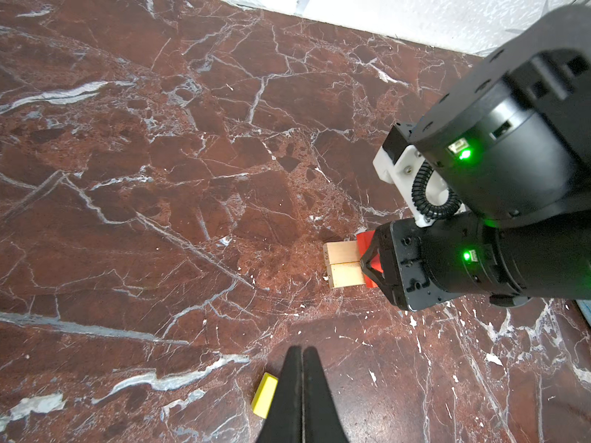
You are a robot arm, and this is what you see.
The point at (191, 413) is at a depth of 226 mm.
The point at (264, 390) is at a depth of 229 mm.
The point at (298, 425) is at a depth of 63 mm.
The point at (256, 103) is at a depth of 349 mm.
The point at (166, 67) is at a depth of 327 mm.
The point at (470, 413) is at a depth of 295 mm.
